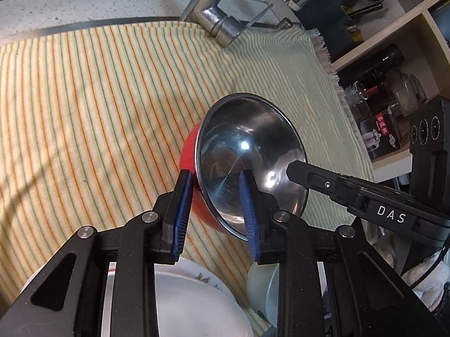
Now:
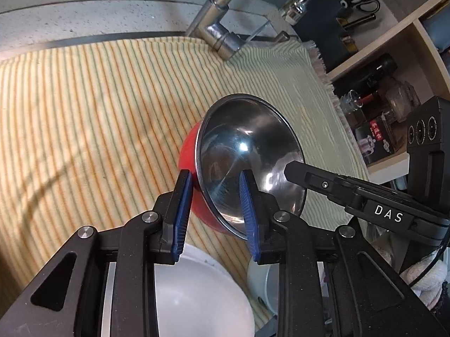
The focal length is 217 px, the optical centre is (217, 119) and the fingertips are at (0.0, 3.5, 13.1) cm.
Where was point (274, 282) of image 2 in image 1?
[275, 291]
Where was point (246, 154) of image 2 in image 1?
[248, 153]
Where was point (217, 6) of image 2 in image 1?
out of view
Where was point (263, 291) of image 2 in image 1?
[263, 301]
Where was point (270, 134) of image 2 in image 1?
[272, 133]
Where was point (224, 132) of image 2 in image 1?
[225, 131]
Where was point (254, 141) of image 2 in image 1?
[255, 140]
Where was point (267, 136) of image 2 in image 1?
[269, 135]
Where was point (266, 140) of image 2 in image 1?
[267, 138]
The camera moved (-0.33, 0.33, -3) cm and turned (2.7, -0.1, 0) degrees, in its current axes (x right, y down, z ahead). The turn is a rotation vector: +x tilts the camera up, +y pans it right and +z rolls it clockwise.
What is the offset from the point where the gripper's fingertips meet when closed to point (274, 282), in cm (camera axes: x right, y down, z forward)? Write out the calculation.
Match in image 1: (275, 291)
Lens distortion: too large to triangulate
Depth by eye ≈ 18.1 cm
Right of the camera ≈ 6.1 cm
Down from the camera ≈ 17.8 cm
Offset = (right, down, depth) - fingertips = (6.1, 17.8, 18.1) - (0.0, 3.5, 13.1) = (6.1, 14.3, 5.0) cm
Would closing now pinch that exact spot? no
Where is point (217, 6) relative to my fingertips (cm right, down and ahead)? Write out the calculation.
Match in image 1: out of view, so can't triangulate
Depth by eye ≈ 28.4 cm
Right of the camera ≈ -0.1 cm
Down from the camera ≈ -16.5 cm
Offset = (right, down, depth) - fingertips = (-0.1, -16.5, 28.4) - (0.0, 3.5, 13.1) = (-0.1, -20.0, 15.3) cm
Would closing now pinch that exact spot? no
